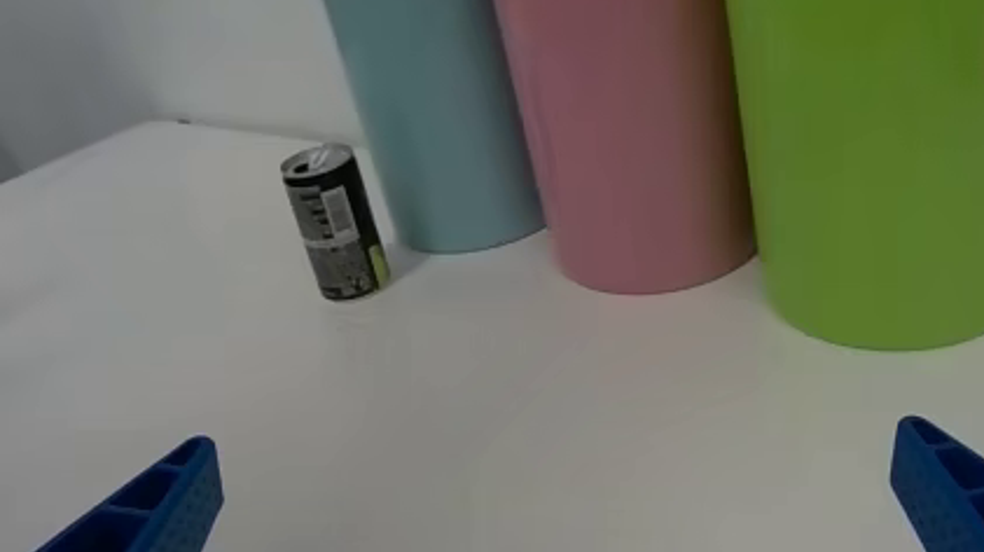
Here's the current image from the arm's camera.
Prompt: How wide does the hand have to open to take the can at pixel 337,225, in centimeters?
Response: About 4.8 centimeters.

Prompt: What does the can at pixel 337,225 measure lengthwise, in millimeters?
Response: 112 millimeters, roughly.

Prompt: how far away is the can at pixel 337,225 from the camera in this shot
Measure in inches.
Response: The depth is 25.0 inches.

